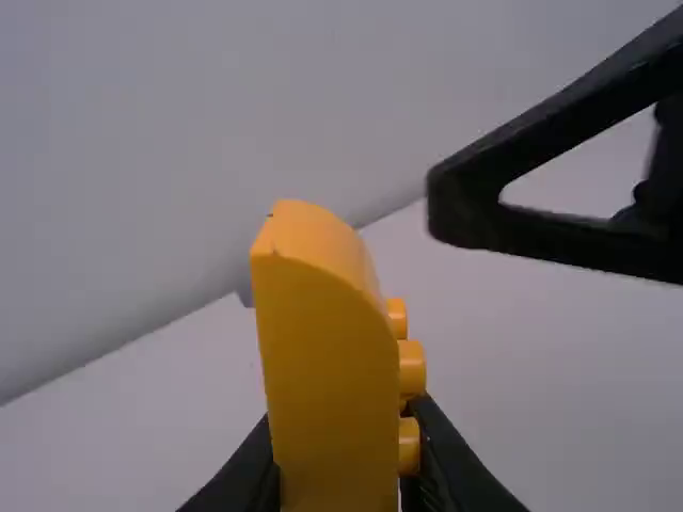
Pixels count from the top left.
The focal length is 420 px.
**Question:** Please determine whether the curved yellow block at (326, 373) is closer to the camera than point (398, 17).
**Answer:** yes

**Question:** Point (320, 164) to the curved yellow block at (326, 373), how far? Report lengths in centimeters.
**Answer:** Just about 37.8 centimeters.

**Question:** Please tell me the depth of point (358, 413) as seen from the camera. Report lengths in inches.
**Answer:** Close to 2.5 inches.

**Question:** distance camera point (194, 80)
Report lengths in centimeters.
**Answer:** It's roughly 31.0 centimeters from the lens.

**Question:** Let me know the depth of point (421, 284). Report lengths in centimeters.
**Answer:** 41.2 centimeters from the camera.

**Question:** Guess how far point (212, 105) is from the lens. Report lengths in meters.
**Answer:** Depth: 0.328 meters.

